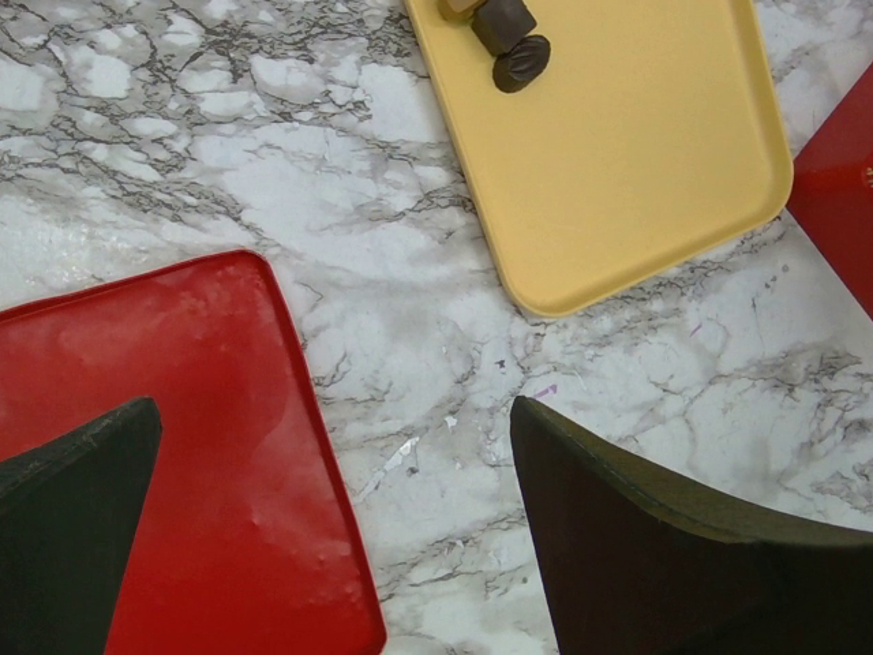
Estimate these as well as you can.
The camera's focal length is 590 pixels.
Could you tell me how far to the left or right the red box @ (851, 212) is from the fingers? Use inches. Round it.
Roughly 13 in to the right for the red box @ (851, 212).
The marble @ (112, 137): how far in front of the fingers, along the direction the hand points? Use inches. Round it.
Roughly 7 in.
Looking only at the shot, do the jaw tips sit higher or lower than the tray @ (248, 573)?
The jaw tips are higher in the shot.
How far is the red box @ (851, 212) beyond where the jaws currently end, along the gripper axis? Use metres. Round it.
0.21 m ahead.
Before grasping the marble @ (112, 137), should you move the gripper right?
No.
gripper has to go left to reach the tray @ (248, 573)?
Yes.
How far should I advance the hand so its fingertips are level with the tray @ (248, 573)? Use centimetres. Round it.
About 3 cm.
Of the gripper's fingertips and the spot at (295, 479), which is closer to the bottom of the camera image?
The spot at (295, 479) is nearer the bottom of the camera image than the gripper's fingertips.
